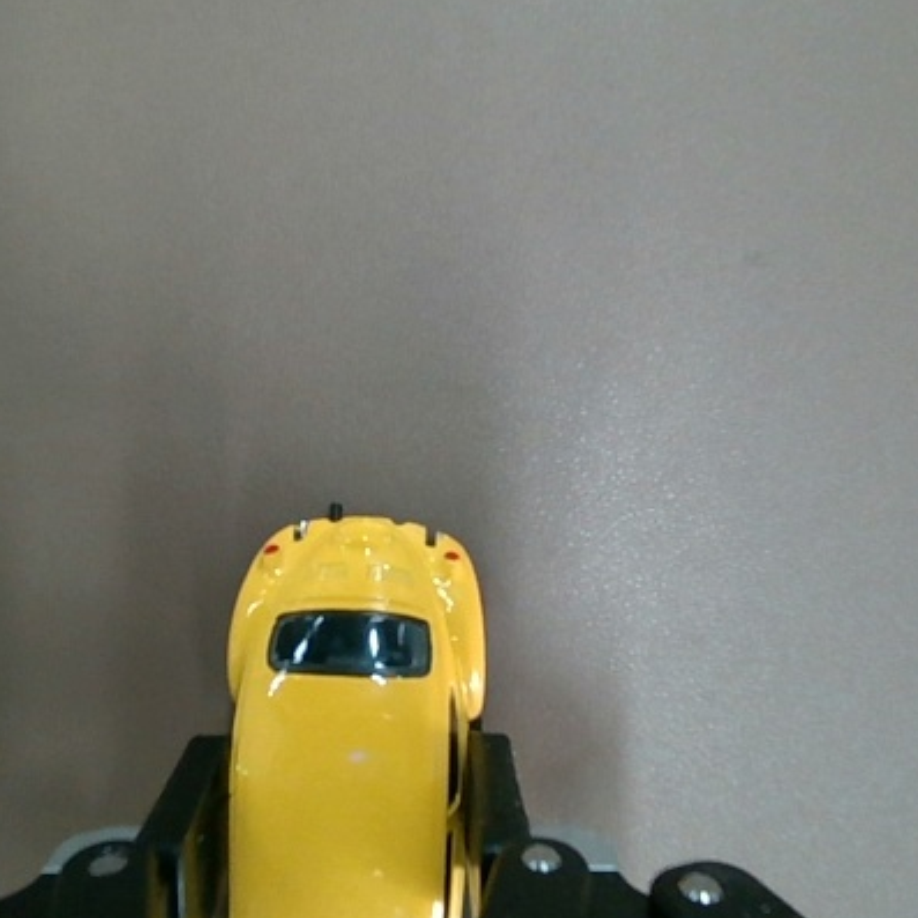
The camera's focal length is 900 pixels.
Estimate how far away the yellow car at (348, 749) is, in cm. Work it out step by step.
True size ≈ 3.6 cm
Edges: (232, 745), (466, 754)
Size in pixels = sqrt((466 - 232)^2 + (754 - 745)^2) = 234 px
Distance = focal length * true size / size in pixels = 900 * 3.6 / 234 = 13.8 cm
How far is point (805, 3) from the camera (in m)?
0.183
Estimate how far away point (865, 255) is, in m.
0.178
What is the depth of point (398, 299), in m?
0.180
